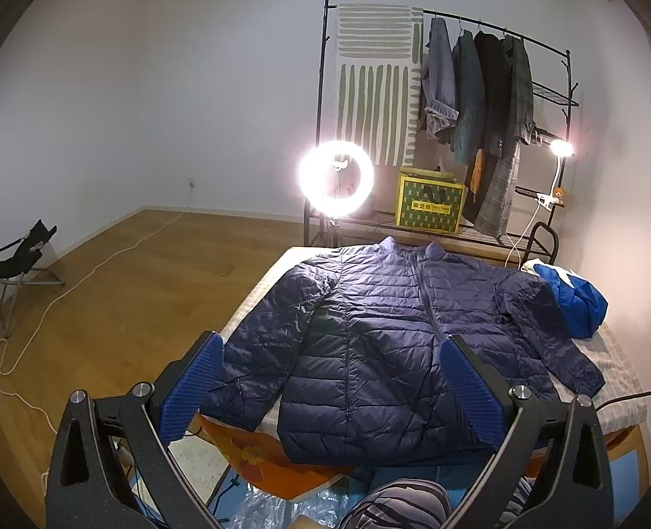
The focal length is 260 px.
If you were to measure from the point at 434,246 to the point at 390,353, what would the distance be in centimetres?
52.1

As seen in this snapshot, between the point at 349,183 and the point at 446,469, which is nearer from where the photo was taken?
the point at 446,469

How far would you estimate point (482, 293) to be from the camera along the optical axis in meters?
0.643

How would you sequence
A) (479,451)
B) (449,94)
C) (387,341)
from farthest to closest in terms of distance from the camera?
(449,94) > (387,341) > (479,451)

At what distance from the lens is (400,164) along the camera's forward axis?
116.9 cm

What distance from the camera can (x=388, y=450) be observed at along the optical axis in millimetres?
313

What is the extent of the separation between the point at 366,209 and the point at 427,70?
0.782 m

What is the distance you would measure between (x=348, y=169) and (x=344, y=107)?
0.404 meters

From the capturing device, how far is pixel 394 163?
116.8cm

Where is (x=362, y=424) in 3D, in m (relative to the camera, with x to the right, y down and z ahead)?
(0.059, 0.256, 0.359)

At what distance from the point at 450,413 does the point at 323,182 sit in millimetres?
814

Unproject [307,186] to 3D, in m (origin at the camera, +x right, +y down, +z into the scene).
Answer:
(-0.063, -0.277, 0.898)

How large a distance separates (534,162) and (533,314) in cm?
123.6

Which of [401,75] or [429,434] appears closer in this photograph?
[429,434]

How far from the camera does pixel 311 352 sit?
1.655ft

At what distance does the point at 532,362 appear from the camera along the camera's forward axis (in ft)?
1.425

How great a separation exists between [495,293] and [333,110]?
41.80 inches

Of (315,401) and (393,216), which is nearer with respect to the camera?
(315,401)

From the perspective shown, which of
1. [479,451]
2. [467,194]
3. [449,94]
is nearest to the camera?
[479,451]

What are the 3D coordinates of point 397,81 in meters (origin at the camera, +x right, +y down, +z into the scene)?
(0.327, -0.830, 0.948)

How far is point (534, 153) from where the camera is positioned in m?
1.120

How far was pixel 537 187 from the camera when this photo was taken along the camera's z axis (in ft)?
3.913

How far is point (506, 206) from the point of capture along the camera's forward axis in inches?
37.95
